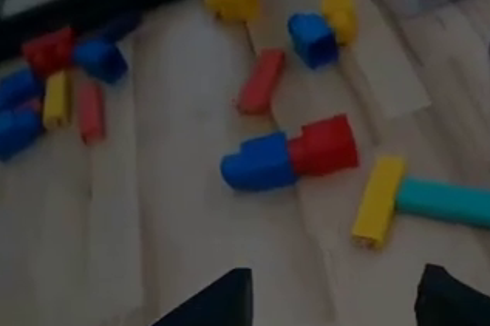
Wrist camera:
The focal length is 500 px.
[INFO] the yellow block at x=374, y=213 depth (from camera): 36.5 centimetres.
[INFO] real distance the red block at x=323, y=147 to the yellow block at x=374, y=213: 6.8 centimetres.
[INFO] width of the red block at x=323, y=147: 5.2 centimetres.
